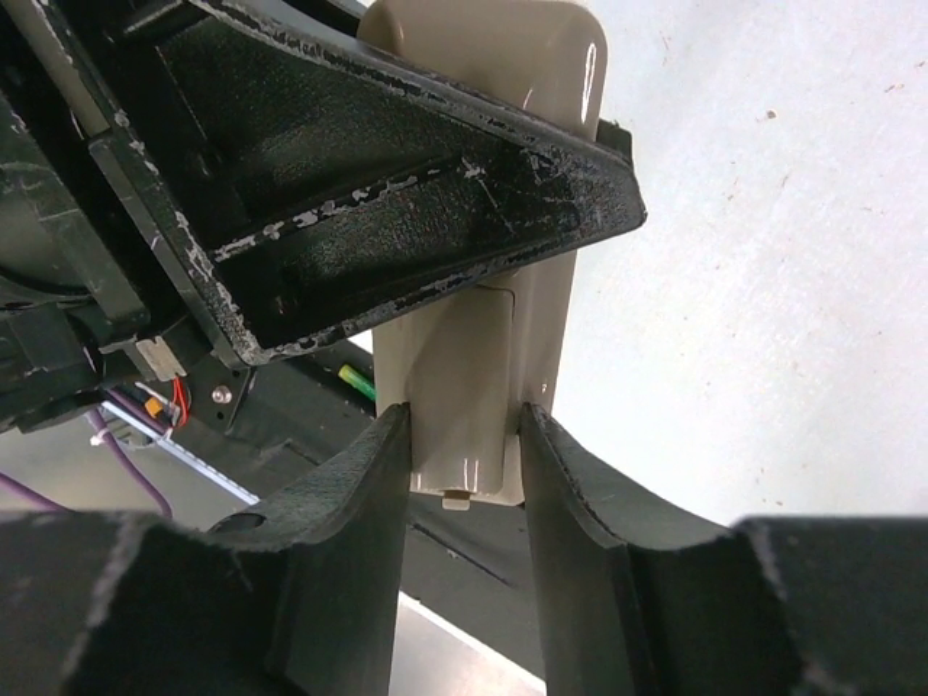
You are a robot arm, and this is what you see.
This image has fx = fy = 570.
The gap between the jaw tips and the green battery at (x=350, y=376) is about 11.3 in.
